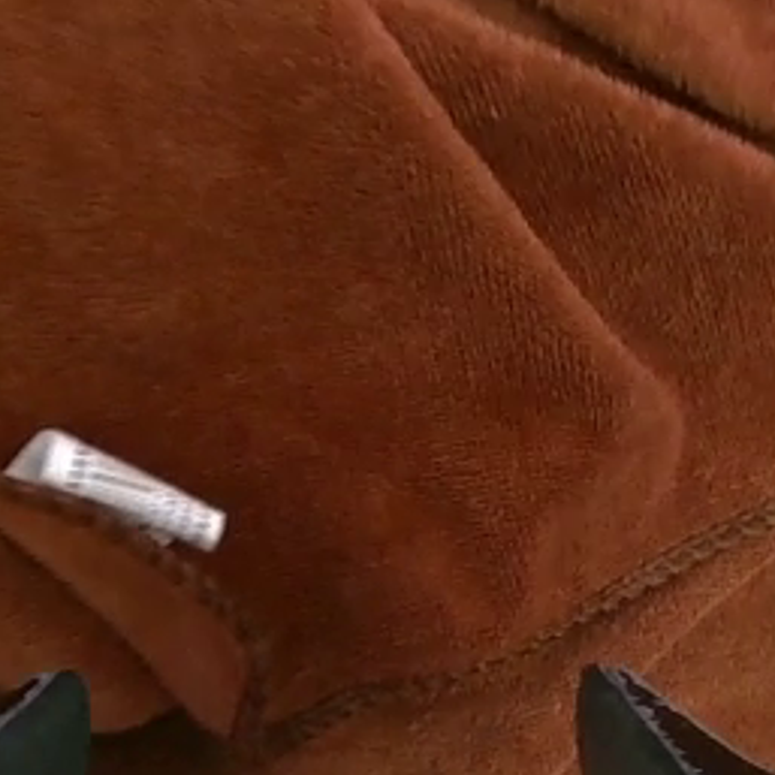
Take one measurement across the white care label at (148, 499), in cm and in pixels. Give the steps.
True span ≈ 2.7 cm
Edge pixels: (25, 449), (220, 529)
Apparent span = √((220 - 25)² + (529 - 449)²) = 211 px
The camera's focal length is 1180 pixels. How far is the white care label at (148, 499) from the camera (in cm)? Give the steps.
Distance from the camera = focal length · true span / apparent span = 1180 · 2.7 / 211 = 15.1 cm
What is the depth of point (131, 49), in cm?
13.7
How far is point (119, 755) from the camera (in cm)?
17.8
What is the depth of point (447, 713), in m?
0.193
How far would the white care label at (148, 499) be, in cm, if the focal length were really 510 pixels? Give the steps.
Distance from the camera = focal length · true span / apparent span = 510 · 2.7 / 211 = 6.5 cm
